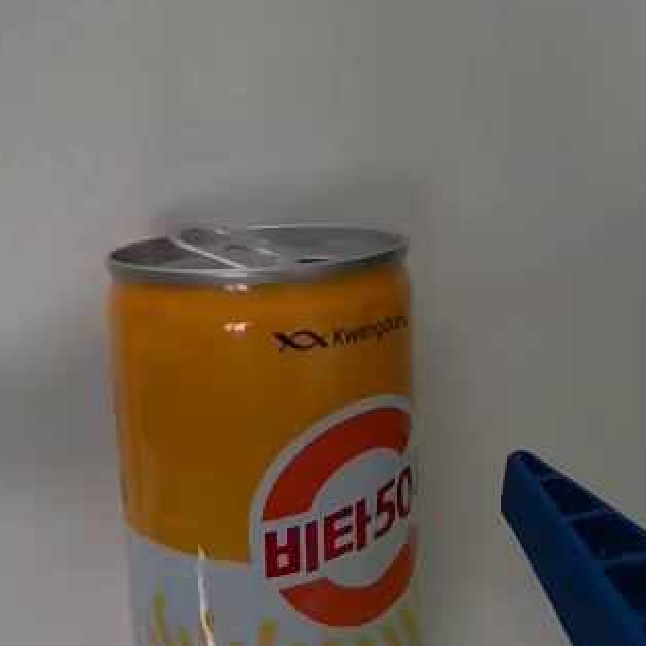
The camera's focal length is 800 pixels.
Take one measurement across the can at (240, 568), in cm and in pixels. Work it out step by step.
Real size ≈ 4.8 cm
Edge pixels: (132, 574), (415, 559)
Size in the image = √((415 - 132)² + (574 - 559)²) = 283 px
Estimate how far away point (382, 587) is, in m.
0.128
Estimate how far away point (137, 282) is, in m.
0.125
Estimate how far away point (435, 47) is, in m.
0.165
